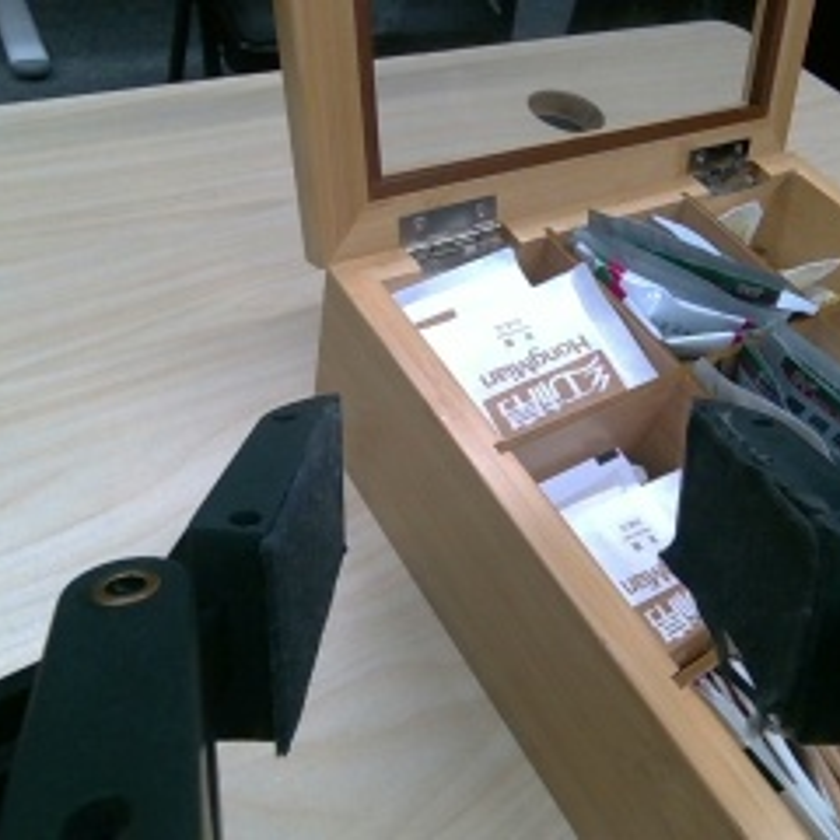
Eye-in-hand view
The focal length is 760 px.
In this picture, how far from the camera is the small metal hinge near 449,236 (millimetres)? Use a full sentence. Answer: The small metal hinge near 449,236 lies at roughly 250 millimetres from the camera.
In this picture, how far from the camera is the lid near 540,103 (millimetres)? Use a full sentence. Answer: The lid near 540,103 lies at roughly 273 millimetres from the camera.
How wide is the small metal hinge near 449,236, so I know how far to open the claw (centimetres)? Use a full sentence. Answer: The width across the small metal hinge near 449,236 works out to 2.0 centimetres.
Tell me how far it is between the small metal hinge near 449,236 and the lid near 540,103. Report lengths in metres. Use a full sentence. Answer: A string stretched from the small metal hinge near 449,236 to the lid near 540,103 would measure 0.067 metres.
